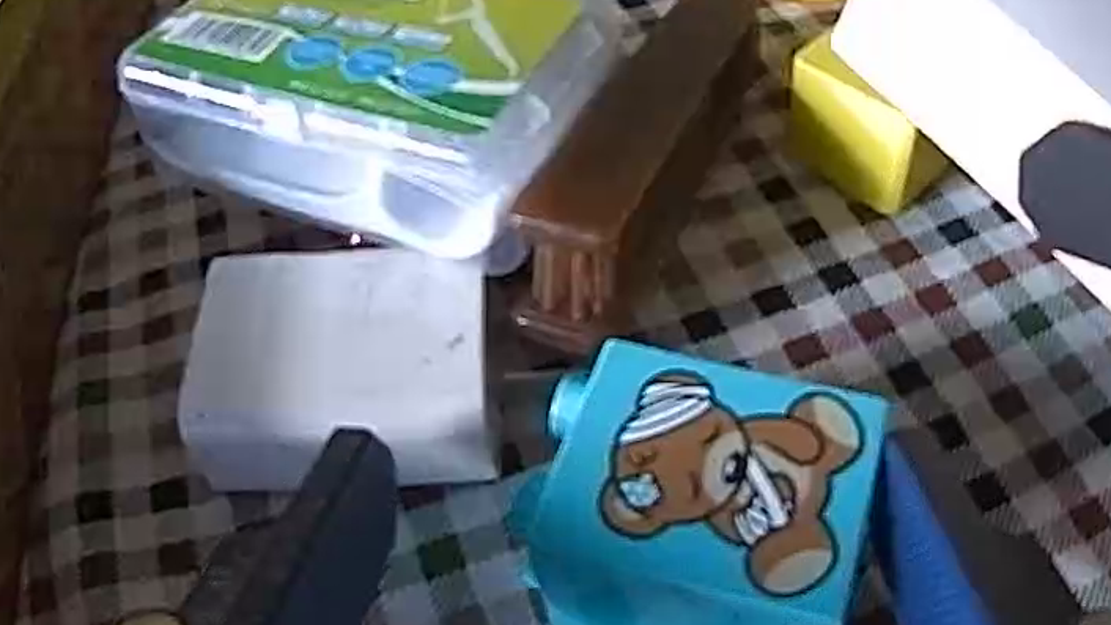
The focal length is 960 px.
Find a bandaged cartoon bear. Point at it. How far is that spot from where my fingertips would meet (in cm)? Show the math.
Where the fingertips would meet: at (624, 453), depth ≈ 13.1 cm
Bandaged cartoon bear: at (685, 458), depth ≈ 11.1 cm
Ahead = object depth − fingertip depth = 11.1 − 13.1 = -2.0 cm
Right of the fingertips ≈ 0.7 cm
Down from the fingertips ≈ -0.5 cm
Distance = √(ahead² + right² + down²) = √((-2.0)² + 0.7² + (-0.5)²) = 2.2 cm
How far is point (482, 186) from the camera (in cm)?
13.4
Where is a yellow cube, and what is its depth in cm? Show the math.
Position in the image: (842, 125)
Opposite edges: (790, 72), (913, 199)
Apparent size = √((913 − 790)² + (199 − 72)²) = 177 px
Physical size ≈ 3.3 cm
Depth = focal length × physical size ÷ apparent size = 960 × 3.3 ÷ 177 = 17.9 cm
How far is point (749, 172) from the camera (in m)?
0.190
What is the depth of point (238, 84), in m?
0.141
